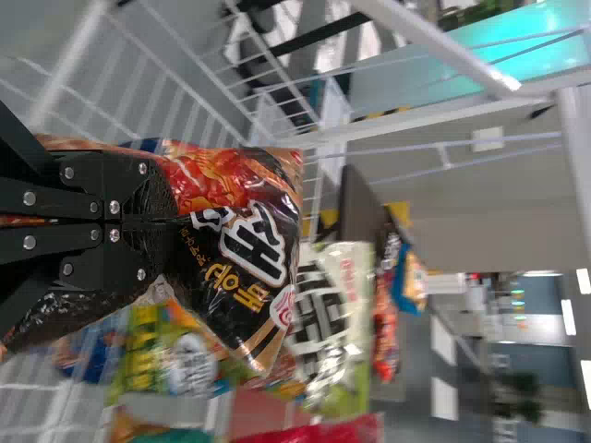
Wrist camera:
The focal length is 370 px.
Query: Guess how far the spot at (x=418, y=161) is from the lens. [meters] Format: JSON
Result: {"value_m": 1.78}
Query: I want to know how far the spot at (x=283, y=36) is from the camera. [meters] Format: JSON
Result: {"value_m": 2.50}
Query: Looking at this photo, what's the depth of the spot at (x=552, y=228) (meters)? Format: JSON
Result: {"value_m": 1.57}
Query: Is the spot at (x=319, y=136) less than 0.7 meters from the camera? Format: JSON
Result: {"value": true}
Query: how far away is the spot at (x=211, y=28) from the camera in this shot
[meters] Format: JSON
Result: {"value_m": 1.86}
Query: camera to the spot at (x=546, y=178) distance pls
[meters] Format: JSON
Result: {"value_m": 1.44}
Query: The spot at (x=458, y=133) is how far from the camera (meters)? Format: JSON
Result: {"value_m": 1.76}
